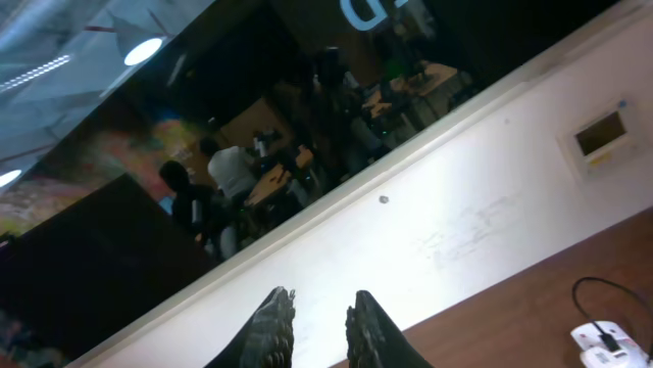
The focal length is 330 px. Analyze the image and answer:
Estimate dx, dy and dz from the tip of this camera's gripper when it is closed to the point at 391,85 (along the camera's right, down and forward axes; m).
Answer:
(0.136, -0.230, 0.567)

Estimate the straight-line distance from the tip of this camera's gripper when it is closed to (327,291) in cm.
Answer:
72.0

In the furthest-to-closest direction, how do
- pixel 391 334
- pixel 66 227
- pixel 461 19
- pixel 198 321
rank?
pixel 66 227, pixel 198 321, pixel 461 19, pixel 391 334

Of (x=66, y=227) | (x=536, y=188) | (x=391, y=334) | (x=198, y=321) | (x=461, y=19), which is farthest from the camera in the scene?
(x=66, y=227)

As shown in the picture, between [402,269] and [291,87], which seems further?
[402,269]

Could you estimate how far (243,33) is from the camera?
0.69m

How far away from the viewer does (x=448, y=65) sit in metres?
0.64

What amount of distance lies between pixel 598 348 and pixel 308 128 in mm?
622

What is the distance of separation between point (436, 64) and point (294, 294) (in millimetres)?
590

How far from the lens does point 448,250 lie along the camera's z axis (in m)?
0.73

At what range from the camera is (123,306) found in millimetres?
1000

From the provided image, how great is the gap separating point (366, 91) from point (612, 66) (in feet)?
1.43

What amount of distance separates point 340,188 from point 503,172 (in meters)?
0.33

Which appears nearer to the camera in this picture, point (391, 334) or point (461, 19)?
point (391, 334)

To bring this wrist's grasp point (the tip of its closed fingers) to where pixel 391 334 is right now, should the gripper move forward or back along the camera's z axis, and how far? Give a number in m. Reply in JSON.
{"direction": "back", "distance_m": 0.029}

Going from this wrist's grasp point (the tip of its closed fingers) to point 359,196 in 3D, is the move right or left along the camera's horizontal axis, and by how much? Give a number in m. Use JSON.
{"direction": "right", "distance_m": 0.075}

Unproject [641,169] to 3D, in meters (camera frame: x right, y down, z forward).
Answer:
(0.633, -0.028, 0.654)

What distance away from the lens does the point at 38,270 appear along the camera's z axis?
1.02 metres

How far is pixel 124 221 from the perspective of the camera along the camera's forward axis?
0.95 metres

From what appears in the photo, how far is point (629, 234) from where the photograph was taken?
0.66 metres

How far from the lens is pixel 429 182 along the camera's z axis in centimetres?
67.4

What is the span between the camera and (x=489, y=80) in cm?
63.6

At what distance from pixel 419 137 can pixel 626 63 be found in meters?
0.37

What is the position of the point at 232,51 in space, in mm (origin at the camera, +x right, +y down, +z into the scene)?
(-197, -283, 710)

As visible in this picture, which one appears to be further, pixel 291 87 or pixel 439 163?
pixel 291 87

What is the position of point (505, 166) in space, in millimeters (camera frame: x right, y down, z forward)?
(363, -34, 657)

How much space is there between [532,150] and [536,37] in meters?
0.21
